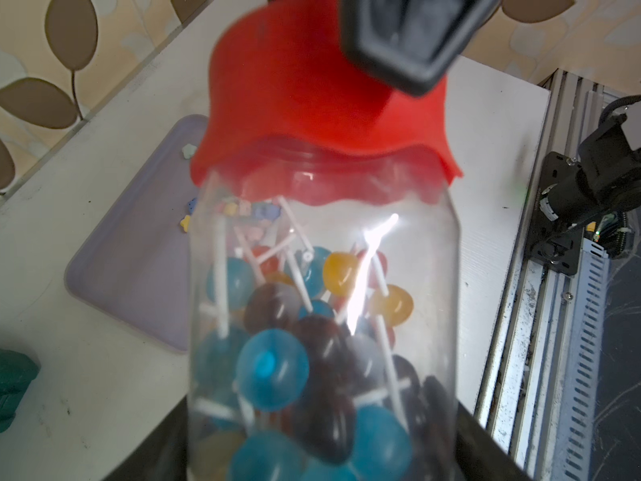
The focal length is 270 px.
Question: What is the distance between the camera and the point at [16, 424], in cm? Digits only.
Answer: 30.4

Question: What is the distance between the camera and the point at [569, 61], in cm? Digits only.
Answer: 52.4

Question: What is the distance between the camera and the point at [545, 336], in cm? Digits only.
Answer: 35.7

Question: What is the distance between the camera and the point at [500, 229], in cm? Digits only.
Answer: 41.2

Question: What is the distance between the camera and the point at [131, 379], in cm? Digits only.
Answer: 32.2

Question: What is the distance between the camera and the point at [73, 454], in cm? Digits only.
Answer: 29.6

